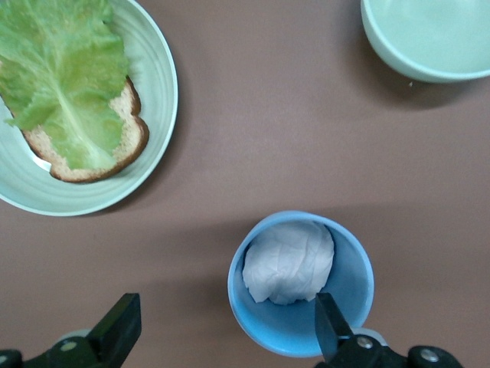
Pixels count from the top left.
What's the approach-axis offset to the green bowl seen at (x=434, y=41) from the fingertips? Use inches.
3.7 in
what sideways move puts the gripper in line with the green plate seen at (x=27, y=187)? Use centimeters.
left 18.4 cm
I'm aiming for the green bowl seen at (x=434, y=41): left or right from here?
right
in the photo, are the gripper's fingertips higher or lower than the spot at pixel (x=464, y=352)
higher
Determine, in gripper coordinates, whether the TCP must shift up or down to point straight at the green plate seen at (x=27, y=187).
up
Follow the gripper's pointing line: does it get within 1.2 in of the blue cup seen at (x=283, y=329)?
no
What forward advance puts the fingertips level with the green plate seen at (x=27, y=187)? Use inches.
3.9 in
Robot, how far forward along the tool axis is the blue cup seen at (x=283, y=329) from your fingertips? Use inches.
0.7 in
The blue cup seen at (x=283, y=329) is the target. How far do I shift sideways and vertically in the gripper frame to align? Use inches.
right 1.3 in; down 1.1 in
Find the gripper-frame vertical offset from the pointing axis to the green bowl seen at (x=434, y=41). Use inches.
up 6.9 in
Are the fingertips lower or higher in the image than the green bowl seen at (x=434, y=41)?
lower
